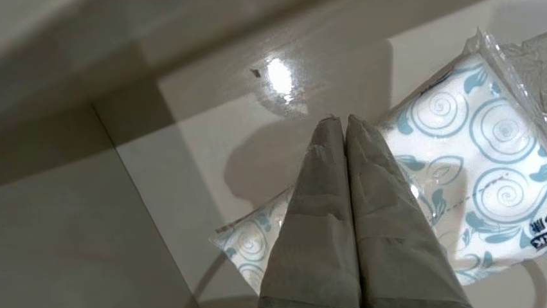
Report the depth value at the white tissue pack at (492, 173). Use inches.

It's about 7.3 in away.

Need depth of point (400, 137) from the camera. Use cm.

Looks like 20.2 cm.

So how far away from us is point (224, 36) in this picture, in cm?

It's roughly 25.6 cm from the lens.

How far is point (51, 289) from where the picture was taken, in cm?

That's 25.8 cm.

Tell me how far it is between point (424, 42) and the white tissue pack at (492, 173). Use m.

Approximately 0.077 m.

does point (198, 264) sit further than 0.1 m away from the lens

Yes

